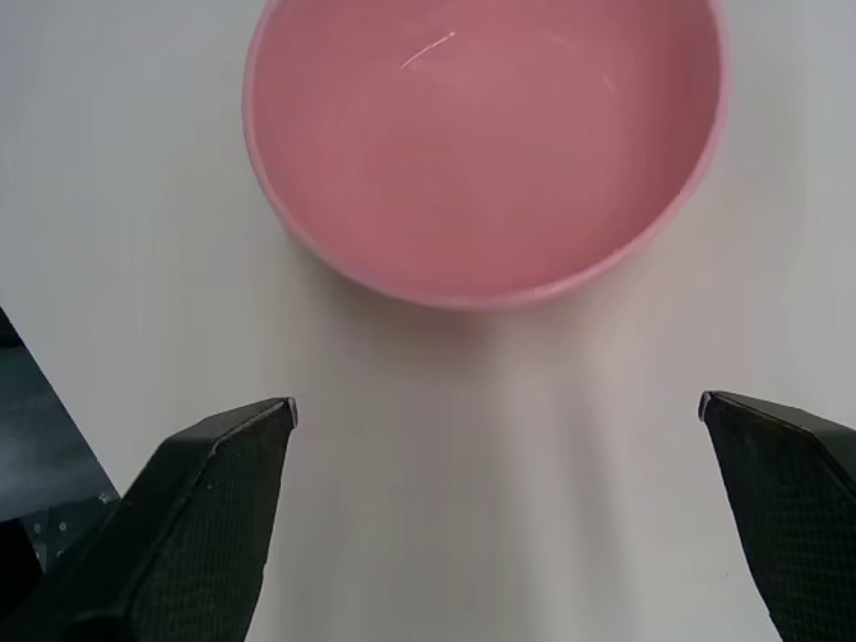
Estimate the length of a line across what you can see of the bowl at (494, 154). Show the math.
True size ≈ 12.8 cm
Endpoints: (251, 154), (711, 154)
Size in pixels = 711 - 251 = 460 px
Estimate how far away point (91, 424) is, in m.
0.22
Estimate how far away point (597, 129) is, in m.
0.22
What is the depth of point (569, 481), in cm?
20.2
